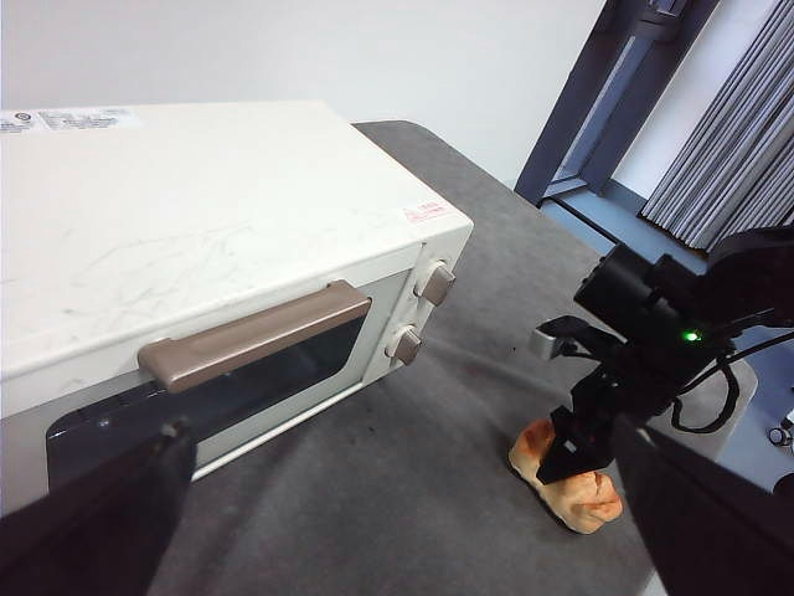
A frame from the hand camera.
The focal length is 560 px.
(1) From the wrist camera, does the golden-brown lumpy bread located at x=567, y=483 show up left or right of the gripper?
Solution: Right
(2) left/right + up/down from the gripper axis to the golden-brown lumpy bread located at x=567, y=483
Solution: 5.5 in to the right; 10.0 in down
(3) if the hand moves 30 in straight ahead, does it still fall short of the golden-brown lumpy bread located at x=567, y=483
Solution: No
